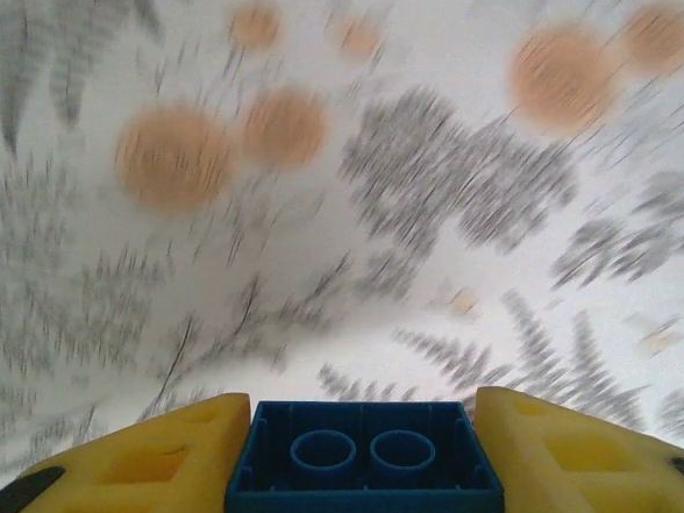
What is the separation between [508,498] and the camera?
0.071 m

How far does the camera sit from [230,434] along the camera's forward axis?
0.259 feet

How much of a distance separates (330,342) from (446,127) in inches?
3.51

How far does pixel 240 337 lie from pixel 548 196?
0.406 feet

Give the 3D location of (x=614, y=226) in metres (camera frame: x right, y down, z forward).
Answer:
(0.102, -0.011, 0.165)

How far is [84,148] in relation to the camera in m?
0.163

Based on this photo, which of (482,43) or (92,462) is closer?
(92,462)

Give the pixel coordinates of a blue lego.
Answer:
(364, 463)

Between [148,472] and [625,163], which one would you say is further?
[625,163]

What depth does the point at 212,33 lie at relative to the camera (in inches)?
6.48

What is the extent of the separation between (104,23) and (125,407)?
0.138m

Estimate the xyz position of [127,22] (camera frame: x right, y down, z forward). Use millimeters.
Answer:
(-78, -85, 164)

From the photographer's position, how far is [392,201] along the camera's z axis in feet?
0.539

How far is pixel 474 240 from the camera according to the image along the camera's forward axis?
164mm

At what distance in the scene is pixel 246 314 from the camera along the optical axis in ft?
0.534

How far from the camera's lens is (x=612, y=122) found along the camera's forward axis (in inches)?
6.53

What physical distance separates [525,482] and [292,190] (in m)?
0.122
